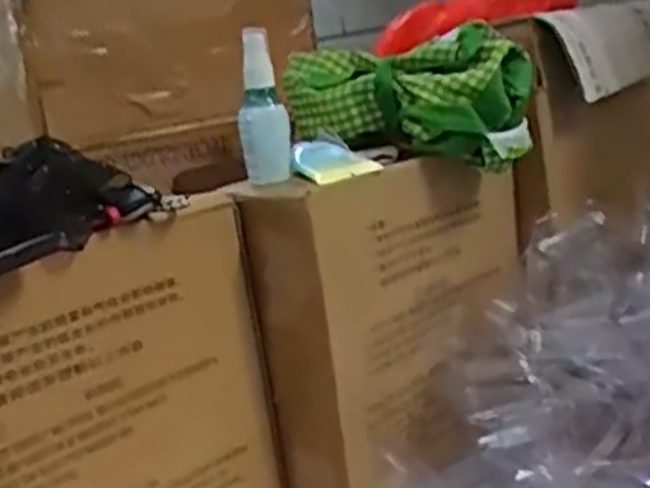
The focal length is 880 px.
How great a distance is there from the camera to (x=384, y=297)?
2.291ft

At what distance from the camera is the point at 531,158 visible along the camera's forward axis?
82.8cm

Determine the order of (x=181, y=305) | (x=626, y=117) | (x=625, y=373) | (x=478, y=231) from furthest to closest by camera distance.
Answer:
(x=626, y=117) → (x=478, y=231) → (x=625, y=373) → (x=181, y=305)

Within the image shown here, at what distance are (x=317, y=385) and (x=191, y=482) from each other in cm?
12.1

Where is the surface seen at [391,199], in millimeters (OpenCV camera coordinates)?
(53, -36, 703)

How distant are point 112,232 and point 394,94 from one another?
0.916 ft

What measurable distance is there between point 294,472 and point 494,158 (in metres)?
0.304

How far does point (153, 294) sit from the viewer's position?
624mm

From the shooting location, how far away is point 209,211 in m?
0.650

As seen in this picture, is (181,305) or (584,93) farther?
(584,93)

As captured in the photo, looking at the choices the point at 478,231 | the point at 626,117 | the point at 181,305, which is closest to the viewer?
the point at 181,305

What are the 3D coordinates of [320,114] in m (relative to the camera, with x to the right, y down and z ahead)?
(-0.004, -0.115, 0.777)

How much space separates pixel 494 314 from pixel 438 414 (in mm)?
99

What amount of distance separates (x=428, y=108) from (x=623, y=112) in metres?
0.277

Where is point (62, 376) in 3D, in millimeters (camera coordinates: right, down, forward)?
(-174, 88, 580)

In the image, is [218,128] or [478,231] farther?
[218,128]

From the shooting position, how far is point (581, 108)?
835mm

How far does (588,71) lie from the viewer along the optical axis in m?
0.805

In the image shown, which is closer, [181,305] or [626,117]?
[181,305]

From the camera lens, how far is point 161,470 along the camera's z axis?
25.15 inches

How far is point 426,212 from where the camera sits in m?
0.740

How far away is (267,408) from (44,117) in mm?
348

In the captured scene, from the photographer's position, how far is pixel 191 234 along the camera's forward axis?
64.1cm
